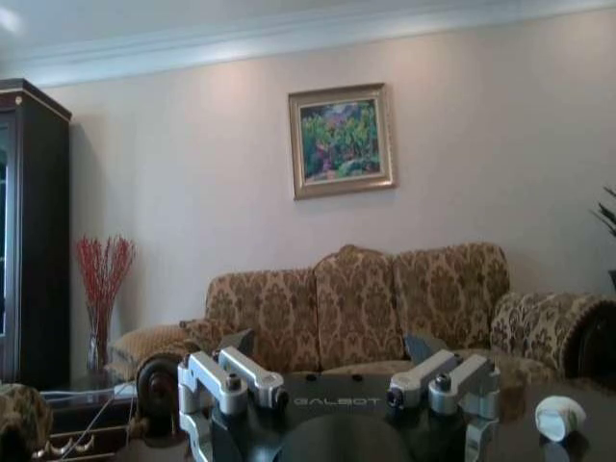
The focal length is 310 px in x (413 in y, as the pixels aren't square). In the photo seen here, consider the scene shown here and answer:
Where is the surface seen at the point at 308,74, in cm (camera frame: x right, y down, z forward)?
(-1.7, -101.8, 262.1)

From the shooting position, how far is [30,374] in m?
2.084

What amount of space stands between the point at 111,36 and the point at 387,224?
260.3cm

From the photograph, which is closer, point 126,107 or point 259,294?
point 259,294

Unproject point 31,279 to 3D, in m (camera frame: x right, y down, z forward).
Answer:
(-1.932, 0.226, 2.146)

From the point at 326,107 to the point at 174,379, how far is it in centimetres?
186.3

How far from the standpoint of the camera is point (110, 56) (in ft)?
8.809

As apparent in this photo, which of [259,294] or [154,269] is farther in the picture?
[154,269]

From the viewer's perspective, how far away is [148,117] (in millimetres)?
2626

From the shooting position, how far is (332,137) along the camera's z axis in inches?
100.03

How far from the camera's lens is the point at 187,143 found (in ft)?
8.494

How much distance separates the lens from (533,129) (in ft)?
8.178

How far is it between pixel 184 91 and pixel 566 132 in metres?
3.133

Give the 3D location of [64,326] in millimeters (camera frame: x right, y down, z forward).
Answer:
(-1897, 523, 2385)

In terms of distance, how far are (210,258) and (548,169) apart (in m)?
2.729

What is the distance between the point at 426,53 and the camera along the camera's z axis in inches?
102.46

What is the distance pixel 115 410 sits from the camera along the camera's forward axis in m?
1.559

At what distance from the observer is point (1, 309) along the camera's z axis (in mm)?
2085

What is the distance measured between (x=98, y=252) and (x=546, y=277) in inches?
133.76

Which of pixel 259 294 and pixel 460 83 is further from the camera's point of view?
pixel 460 83

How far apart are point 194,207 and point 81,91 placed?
4.233 feet
